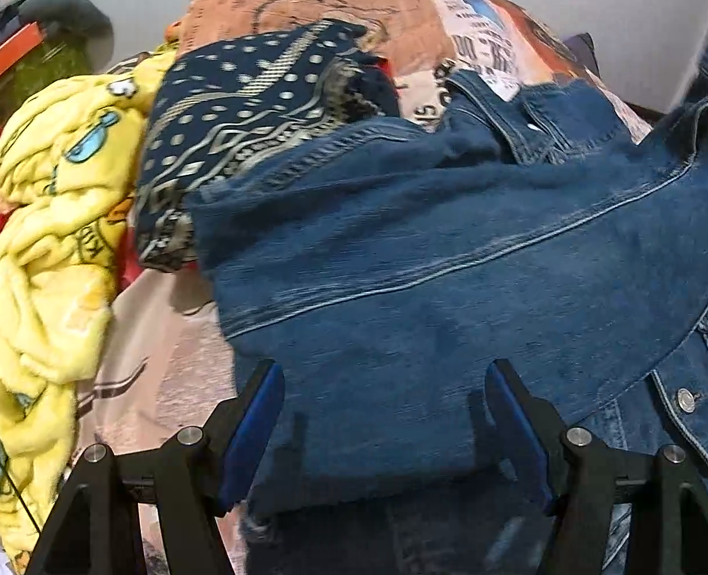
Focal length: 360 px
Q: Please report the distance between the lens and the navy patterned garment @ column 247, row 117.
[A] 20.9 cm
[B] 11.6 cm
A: A
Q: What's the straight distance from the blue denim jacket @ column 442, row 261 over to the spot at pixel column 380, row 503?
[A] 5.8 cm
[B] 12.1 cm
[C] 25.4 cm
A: B
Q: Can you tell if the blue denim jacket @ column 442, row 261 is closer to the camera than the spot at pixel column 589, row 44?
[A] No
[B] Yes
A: B
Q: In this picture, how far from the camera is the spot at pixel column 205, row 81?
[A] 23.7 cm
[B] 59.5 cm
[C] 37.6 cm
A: A
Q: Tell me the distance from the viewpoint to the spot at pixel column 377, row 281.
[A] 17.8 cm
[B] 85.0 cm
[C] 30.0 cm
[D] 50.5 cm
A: A
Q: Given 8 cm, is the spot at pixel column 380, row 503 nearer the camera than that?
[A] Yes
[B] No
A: B
